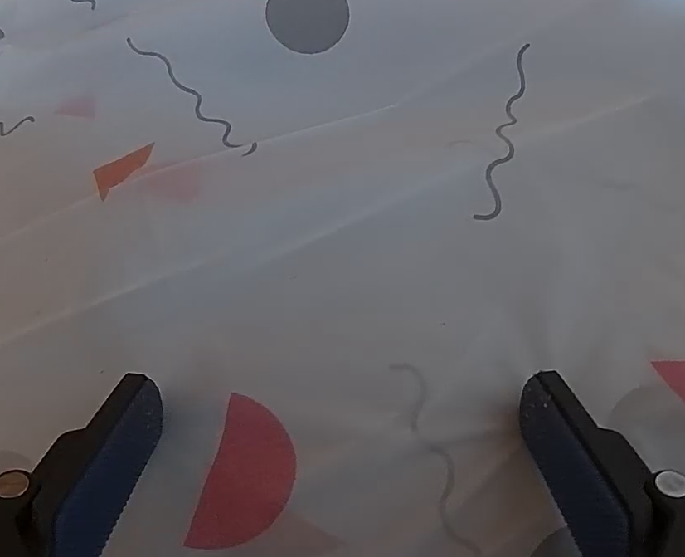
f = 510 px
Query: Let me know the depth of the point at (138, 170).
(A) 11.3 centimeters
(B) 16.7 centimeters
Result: (B) 16.7 centimeters
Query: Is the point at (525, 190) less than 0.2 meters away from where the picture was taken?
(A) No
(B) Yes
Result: (B) Yes
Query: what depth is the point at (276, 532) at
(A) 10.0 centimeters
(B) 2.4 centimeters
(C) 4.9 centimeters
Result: (A) 10.0 centimeters
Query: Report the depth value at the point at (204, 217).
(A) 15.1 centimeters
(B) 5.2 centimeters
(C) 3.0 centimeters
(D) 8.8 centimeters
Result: (A) 15.1 centimeters
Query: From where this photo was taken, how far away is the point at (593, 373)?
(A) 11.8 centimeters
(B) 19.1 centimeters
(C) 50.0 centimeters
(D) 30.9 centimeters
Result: (A) 11.8 centimeters
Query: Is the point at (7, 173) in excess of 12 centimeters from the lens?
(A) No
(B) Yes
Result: (B) Yes
